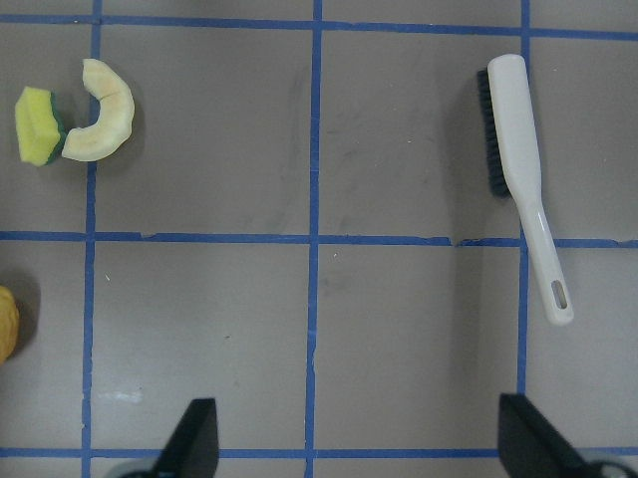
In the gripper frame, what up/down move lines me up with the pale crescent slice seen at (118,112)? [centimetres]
up by 16.1
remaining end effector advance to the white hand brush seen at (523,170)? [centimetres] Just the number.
31.3
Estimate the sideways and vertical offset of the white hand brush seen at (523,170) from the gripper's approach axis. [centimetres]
right by 19.1 and up by 9.8
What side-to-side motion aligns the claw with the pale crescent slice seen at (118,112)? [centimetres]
left by 22.6
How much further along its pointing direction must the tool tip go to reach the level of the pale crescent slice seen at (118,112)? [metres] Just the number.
0.338
